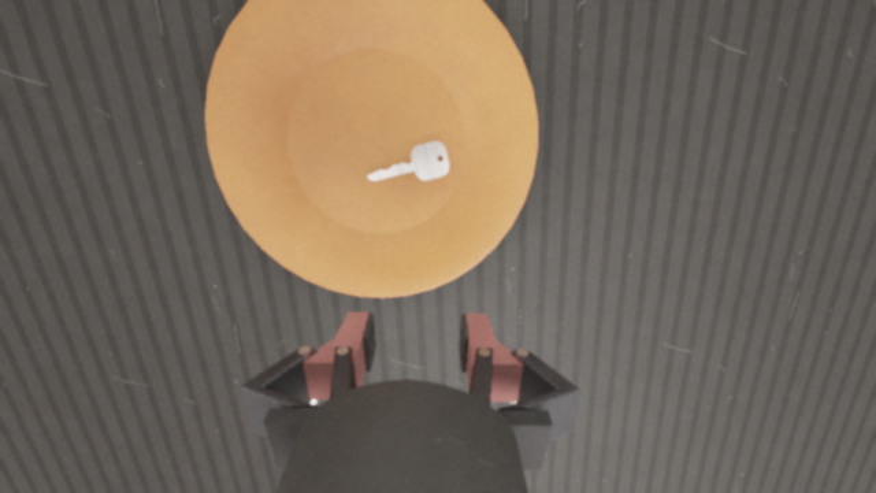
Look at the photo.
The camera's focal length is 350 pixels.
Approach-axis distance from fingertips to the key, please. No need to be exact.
82mm

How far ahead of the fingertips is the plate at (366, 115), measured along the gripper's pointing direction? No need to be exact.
89mm

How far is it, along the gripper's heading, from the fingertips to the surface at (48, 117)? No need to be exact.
87mm

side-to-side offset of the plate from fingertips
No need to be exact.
Left by 33mm

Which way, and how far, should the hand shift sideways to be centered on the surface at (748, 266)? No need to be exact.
Right by 234mm

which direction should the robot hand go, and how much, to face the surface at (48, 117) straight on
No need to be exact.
Left by 222mm / up by 89mm

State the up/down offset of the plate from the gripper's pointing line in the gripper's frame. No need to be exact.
Up by 90mm

